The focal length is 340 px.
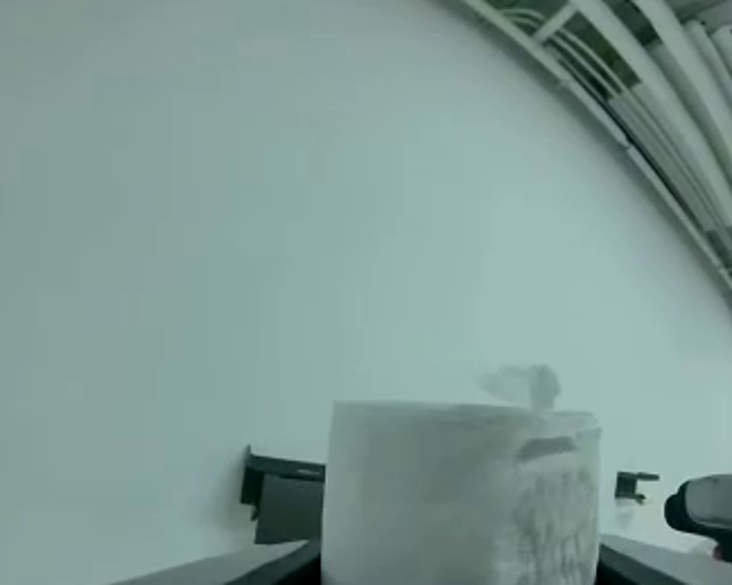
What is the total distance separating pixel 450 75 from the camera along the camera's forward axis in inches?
38.19

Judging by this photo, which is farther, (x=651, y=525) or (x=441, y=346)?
(x=651, y=525)

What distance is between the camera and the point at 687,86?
3.123 feet

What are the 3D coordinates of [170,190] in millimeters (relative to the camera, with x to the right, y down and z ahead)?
(-350, -187, 605)

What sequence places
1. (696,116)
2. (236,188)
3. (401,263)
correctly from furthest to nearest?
1. (696,116)
2. (401,263)
3. (236,188)

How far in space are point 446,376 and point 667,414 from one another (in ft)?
4.073

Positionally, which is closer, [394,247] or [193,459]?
[193,459]

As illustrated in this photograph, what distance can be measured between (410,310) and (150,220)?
51.1 cm

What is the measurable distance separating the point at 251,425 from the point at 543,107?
1396 mm

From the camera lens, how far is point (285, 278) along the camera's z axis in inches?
25.16

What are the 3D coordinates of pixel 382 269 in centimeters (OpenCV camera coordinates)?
(3.4, -4.7, 71.4)

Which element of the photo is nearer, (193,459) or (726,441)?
(193,459)

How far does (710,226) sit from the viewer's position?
151.1 centimetres

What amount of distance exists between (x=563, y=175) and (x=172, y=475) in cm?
137.4

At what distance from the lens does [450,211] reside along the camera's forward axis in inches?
32.58

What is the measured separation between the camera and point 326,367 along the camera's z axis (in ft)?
2.037

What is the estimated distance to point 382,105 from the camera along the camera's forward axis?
0.834 m

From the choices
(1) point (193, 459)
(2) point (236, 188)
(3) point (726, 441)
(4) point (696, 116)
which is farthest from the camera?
(3) point (726, 441)

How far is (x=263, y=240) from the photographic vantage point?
2.110 ft

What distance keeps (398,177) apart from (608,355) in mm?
893

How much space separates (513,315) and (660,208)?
1501mm

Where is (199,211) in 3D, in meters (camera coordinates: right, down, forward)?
(-0.296, -0.148, 0.615)

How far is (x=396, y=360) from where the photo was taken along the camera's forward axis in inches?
26.47
